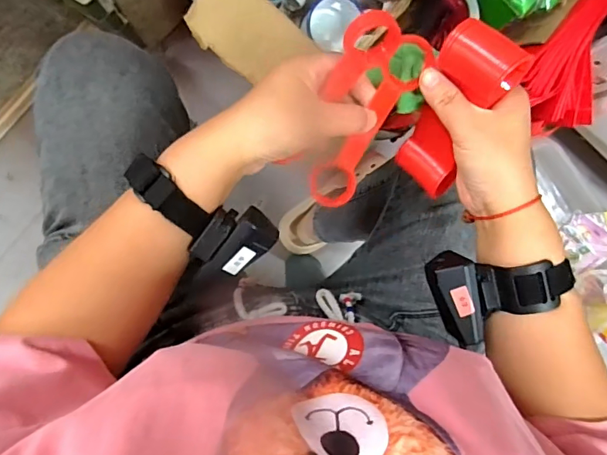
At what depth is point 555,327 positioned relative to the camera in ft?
1.057

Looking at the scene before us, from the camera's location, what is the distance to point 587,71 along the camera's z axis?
661 mm

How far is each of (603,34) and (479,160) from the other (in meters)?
0.499

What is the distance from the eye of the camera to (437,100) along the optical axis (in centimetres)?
32.2

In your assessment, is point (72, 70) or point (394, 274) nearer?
point (72, 70)

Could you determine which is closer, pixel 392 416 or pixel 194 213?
pixel 392 416

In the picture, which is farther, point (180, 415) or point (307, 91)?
point (307, 91)

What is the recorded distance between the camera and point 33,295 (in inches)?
11.82

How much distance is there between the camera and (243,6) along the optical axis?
19.25 inches

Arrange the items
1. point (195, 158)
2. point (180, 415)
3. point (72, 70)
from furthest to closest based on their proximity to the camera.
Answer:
1. point (72, 70)
2. point (195, 158)
3. point (180, 415)

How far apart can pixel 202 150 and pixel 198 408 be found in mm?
178

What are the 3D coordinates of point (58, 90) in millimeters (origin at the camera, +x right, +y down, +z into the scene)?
(-212, -120, 409)

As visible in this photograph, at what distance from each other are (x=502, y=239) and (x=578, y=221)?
0.600 metres

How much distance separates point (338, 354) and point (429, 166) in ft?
0.607

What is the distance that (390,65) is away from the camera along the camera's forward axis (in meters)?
0.336

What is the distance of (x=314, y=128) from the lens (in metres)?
0.327

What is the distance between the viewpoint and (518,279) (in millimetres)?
317

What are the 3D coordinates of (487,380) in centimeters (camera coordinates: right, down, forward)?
(10.4, 8.7, 25.2)

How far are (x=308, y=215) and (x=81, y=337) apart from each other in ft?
1.970

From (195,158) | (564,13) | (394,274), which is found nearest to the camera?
(195,158)

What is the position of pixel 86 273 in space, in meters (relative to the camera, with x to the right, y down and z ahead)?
(-0.138, 0.029, 0.299)

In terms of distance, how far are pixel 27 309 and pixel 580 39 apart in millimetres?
759

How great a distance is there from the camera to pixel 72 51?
1.371 feet
